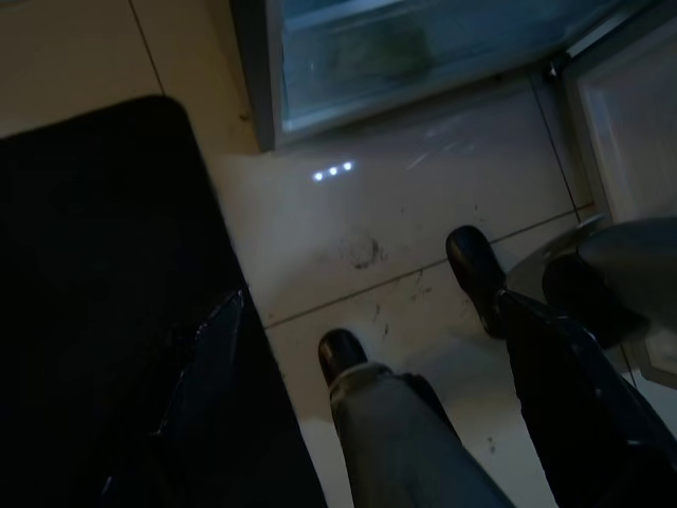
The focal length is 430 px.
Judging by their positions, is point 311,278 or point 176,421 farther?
point 311,278

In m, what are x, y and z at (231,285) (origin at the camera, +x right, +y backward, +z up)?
(-0.166, -0.648, -0.044)

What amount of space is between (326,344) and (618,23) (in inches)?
24.25

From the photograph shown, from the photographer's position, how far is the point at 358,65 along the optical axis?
492 millimetres

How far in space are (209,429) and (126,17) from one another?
2.504ft

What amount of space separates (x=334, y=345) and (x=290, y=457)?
191 mm

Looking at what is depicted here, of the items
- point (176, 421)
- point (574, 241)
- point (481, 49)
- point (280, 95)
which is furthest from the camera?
point (481, 49)

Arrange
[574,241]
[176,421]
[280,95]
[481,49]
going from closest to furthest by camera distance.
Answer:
[176,421] → [574,241] → [280,95] → [481,49]

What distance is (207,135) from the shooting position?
649 mm

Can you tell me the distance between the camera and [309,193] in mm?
666

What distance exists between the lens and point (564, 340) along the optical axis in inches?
3.14

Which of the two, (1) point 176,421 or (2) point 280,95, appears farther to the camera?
(2) point 280,95

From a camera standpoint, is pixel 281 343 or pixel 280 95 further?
pixel 281 343

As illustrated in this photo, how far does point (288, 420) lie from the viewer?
0.656 meters

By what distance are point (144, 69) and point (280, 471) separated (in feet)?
2.148

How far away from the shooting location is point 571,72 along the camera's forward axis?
0.654 metres

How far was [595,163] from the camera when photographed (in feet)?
2.119

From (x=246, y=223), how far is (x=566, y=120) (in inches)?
22.03

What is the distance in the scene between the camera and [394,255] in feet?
2.236

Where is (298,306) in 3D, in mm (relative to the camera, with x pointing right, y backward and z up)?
(-64, -662, -78)

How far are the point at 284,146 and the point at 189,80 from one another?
0.177m

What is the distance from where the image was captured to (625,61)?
58.1cm

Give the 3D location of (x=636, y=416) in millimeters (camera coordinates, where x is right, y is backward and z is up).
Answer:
(47, -66, -25)
